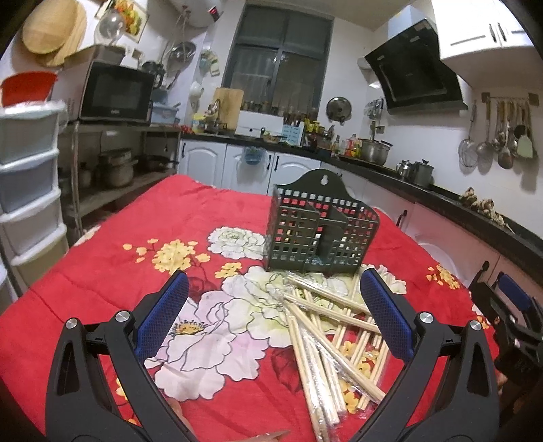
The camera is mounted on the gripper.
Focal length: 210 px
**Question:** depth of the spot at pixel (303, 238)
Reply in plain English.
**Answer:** It's roughly 12.2 in from the lens.

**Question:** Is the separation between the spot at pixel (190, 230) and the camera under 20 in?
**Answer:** Yes.

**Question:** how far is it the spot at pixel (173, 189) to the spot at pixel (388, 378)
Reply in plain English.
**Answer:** Around 24.8 in.

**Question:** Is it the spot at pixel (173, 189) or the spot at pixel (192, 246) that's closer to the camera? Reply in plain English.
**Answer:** The closer one is the spot at pixel (192, 246).

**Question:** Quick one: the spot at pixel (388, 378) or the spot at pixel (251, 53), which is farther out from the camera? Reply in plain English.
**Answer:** The more distant is the spot at pixel (251, 53).

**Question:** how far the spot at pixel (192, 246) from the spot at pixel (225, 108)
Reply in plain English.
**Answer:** Approximately 81.9 in.

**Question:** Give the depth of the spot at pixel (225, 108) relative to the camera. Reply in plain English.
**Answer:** That's 78.4 in.

